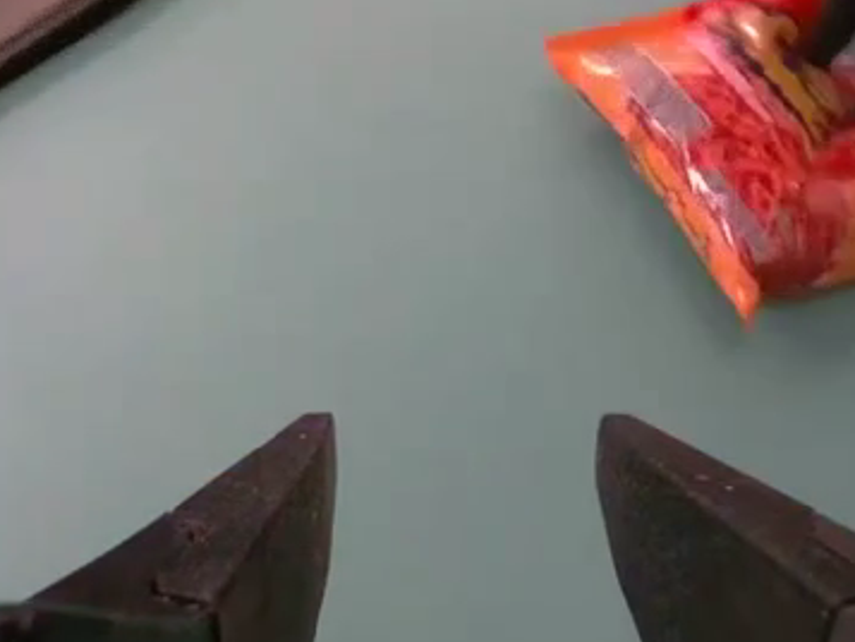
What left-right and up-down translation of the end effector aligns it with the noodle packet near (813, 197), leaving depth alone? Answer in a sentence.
Pointing the fingers straight at the noodle packet near (813, 197) calls for a shift of 129 millimeters to the right and 3 millimeters up.
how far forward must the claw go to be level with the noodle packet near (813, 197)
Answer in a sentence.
The gripper's remaining advance to be level with the noodle packet near (813, 197) is 160 millimeters.
